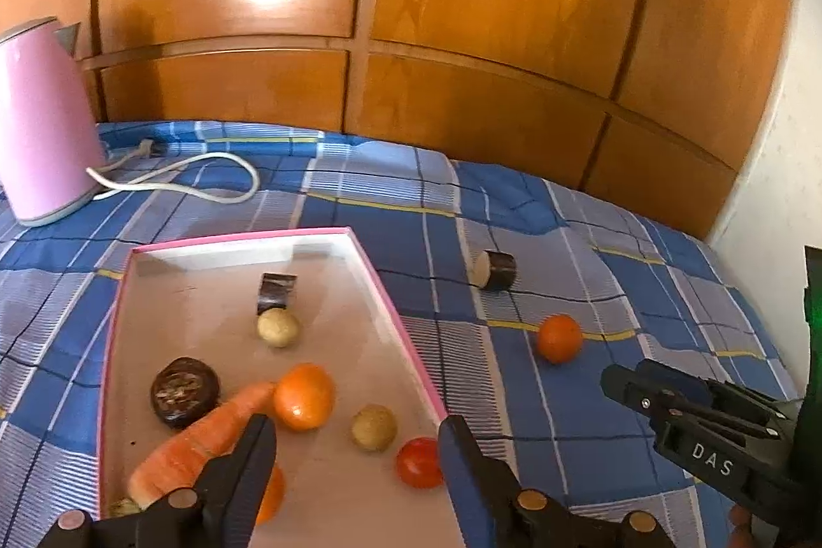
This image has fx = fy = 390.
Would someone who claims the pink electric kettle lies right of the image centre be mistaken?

yes

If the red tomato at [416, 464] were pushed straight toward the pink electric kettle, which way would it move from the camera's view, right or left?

left

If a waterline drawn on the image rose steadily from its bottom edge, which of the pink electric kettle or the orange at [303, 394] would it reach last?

the pink electric kettle

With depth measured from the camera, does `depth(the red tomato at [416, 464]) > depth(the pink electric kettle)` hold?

no

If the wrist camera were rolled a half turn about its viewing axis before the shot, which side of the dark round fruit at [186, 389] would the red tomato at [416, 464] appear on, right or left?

left

